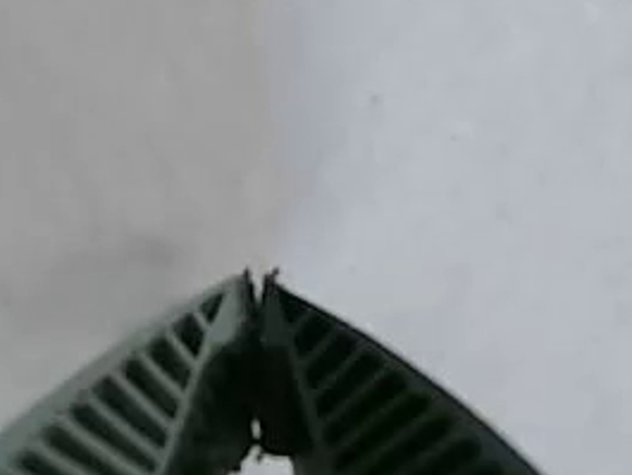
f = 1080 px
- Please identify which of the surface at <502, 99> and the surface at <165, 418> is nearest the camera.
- The surface at <165, 418>.
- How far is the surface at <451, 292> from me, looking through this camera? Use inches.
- 5.3 inches.
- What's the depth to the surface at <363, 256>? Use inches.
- 5.2 inches.
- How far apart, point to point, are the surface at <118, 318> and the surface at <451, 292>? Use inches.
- 1.6 inches.
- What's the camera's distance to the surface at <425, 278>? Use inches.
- 5.3 inches.
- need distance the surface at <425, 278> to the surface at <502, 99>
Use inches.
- 0.9 inches.
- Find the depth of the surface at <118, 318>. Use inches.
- 5.2 inches.
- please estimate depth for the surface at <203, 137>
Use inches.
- 5.0 inches.
